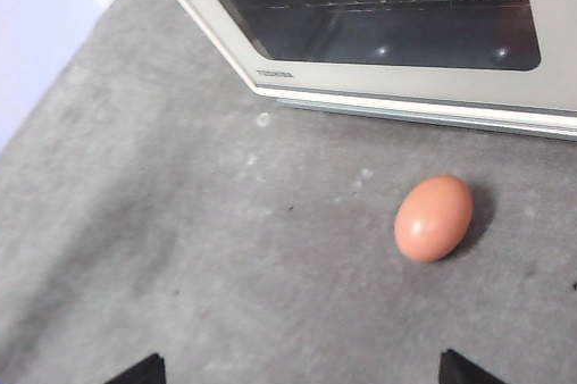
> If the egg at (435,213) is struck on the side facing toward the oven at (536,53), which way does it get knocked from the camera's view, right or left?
left
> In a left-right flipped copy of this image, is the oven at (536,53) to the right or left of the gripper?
left
